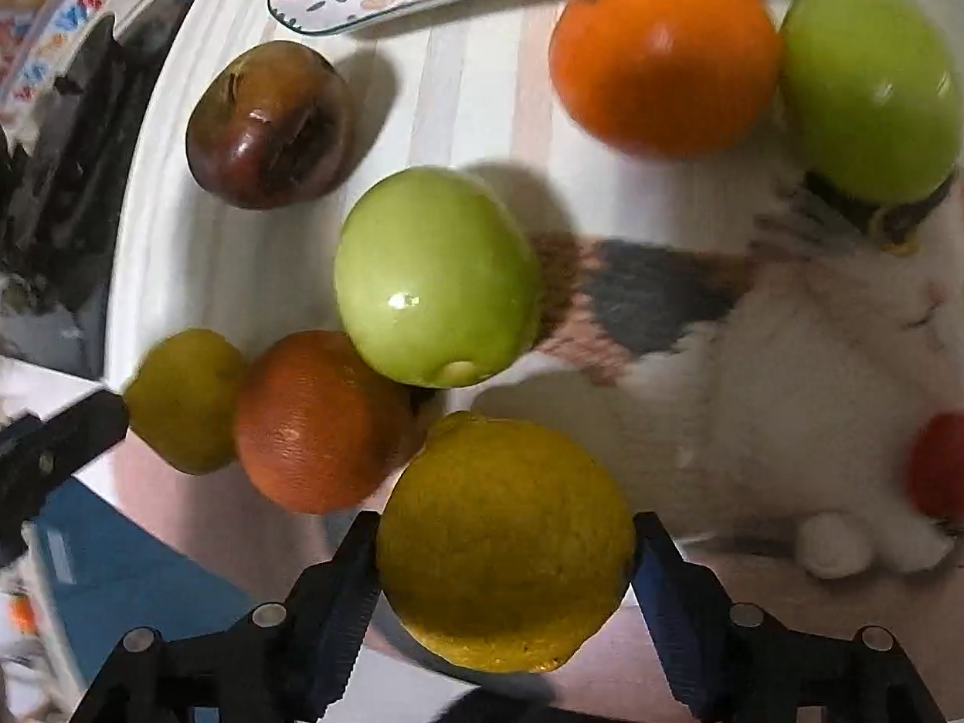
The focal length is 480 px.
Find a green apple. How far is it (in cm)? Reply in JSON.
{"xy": [438, 283], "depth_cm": 9.9}
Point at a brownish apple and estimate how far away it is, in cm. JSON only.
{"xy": [270, 129], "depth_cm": 11.9}
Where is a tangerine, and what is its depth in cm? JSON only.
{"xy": [665, 52], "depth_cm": 7.6}
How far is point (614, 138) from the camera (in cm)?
9.9
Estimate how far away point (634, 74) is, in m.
0.082
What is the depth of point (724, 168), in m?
0.117
